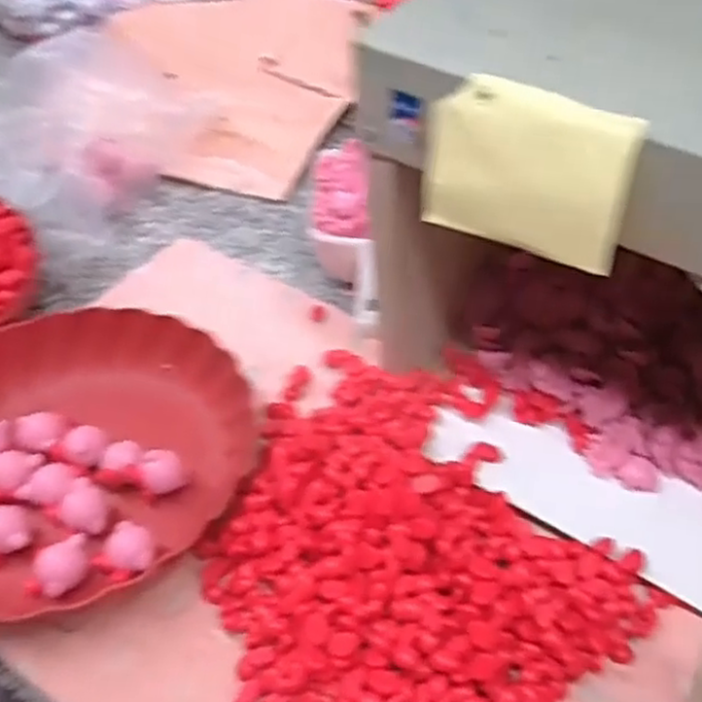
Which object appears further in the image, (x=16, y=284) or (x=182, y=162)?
(x=182, y=162)

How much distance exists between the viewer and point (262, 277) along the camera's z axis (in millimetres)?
676

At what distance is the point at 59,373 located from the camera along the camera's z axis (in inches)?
23.17

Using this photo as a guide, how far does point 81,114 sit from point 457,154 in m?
0.49

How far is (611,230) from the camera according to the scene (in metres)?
0.32

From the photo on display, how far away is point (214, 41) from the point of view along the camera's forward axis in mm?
903

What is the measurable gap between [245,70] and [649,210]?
2.126 feet

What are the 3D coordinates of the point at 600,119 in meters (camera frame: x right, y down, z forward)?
(0.110, -0.100, 0.309)

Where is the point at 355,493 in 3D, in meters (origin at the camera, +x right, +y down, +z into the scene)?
(0.006, 0.092, 0.461)

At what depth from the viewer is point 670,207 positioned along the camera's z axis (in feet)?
1.08

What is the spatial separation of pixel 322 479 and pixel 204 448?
0.11 m

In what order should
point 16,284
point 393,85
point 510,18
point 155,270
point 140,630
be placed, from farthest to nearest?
1. point 155,270
2. point 16,284
3. point 140,630
4. point 510,18
5. point 393,85

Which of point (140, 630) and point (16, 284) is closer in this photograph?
point (140, 630)

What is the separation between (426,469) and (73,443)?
24.5 centimetres

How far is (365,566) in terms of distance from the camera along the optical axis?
431 millimetres

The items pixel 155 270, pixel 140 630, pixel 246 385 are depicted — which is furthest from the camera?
pixel 155 270

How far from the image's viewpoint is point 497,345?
54.1 centimetres

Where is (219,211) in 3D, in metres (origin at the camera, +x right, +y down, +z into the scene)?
(-0.123, -0.135, 0.752)

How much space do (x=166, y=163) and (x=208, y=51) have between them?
7.96 inches

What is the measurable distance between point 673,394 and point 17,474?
0.46m

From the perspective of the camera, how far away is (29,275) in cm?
63.8

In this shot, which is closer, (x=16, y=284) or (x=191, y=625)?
(x=191, y=625)

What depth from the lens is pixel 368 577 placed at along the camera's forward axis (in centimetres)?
43.4
